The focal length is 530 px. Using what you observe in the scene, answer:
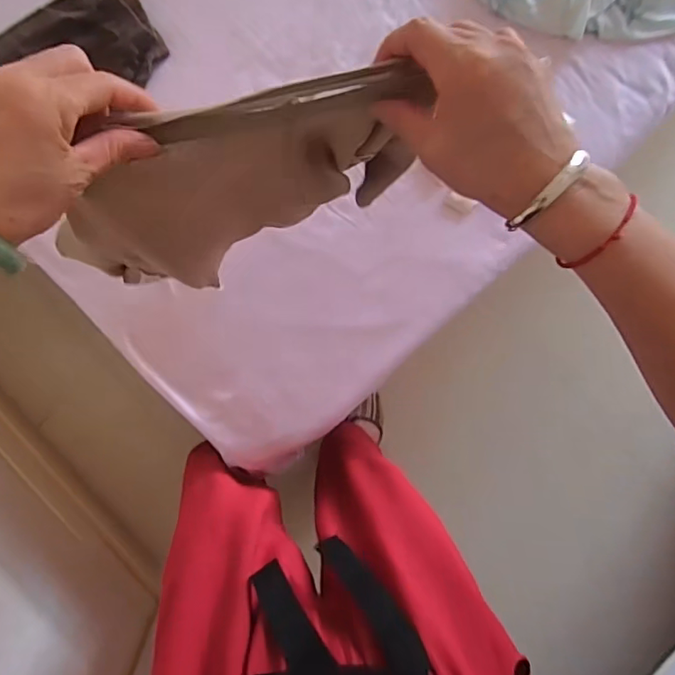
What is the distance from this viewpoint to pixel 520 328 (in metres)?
1.37

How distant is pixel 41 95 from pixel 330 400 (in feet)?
2.18

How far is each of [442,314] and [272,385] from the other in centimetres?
28.8

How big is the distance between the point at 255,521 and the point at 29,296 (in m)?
0.87

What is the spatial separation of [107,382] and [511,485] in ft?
3.49

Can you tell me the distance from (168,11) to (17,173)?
2.291 feet

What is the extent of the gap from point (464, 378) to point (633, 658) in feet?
2.25

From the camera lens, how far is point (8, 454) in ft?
3.64

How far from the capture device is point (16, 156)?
227 millimetres

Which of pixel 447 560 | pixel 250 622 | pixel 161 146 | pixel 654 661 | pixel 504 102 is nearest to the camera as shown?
pixel 504 102

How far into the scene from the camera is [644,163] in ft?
6.03

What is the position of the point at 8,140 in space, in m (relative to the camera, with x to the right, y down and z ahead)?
(-0.151, -0.090, 0.224)

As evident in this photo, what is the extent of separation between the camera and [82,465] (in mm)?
1287

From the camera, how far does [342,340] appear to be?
0.84 m

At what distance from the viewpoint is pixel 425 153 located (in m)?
0.30

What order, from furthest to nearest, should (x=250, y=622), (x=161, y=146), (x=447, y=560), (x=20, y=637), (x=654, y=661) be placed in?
1. (x=654, y=661)
2. (x=20, y=637)
3. (x=447, y=560)
4. (x=250, y=622)
5. (x=161, y=146)

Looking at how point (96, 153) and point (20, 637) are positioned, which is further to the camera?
point (20, 637)

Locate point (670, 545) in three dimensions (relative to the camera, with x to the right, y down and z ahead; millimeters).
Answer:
(710, 438, 1246)

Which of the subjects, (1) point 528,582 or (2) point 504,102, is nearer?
(2) point 504,102

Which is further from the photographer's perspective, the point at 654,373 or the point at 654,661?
the point at 654,661

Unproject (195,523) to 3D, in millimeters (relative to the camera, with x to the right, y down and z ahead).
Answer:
(-184, 235, 695)

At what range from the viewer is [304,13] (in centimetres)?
79.2

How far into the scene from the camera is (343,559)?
57.8cm
